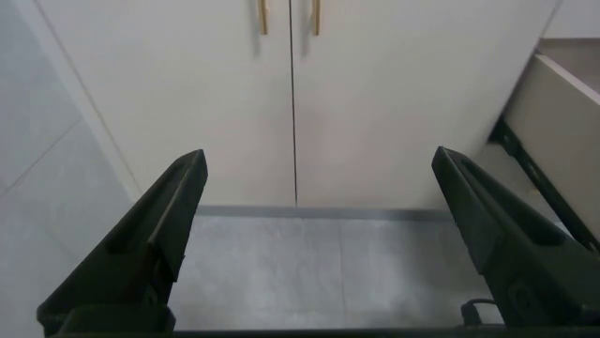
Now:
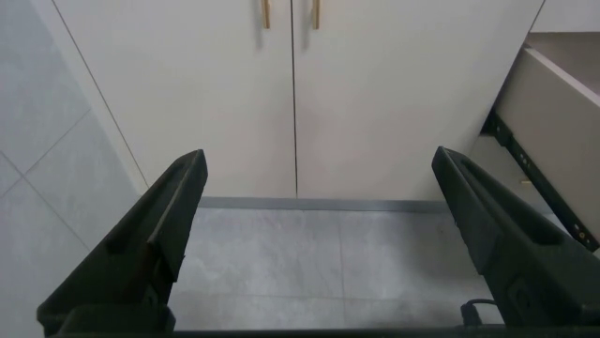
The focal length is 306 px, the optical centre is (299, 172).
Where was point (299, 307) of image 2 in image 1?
[299, 320]
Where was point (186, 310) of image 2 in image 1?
[183, 323]
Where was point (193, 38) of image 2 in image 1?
[187, 43]
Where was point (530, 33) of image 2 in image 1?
[542, 39]
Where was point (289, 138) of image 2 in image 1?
[288, 146]
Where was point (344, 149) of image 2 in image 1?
[345, 157]
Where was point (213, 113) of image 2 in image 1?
[209, 120]
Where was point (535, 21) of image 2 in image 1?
[548, 26]
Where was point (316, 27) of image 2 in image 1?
[316, 34]
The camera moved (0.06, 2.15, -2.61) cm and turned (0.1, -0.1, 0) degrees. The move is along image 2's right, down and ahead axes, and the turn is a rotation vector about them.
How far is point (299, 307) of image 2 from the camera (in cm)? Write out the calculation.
In image 1: (299, 320)
Lens distortion: small
Corrected for the turn = (299, 320) rotated by (-0.1, 0.1, 0) degrees = (300, 321)
Disparity in y = 321 - 307 = 14 px
Pixels from centre = 321 - 172 = 149 px
Depth = (focal length × move down - pixels from centre × move ahead) / disparity = (306 × 2.15 - 149 × (-2.61)) / 14 = (657.9 - (-388.89)) / 14 = 1046.79 / 14 = 74.8 cm
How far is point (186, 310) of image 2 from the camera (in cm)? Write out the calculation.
In image 1: (183, 323)
Lens distortion: small
Corrected for the turn = (183, 323) rotated by (-0.1, 0.1, 0) degrees = (184, 324)
Disparity in y = 324 - 310 = 14 px
Pixels from centre = 324 - 172 = 152 px
Depth = (focal length × move down - pixels from centre × move ahead) / disparity = (306 × 2.15 - 152 × (-2.61)) / 14 = (657.9 - (-396.72)) / 14 = 1054.62 / 14 = 75.3 cm
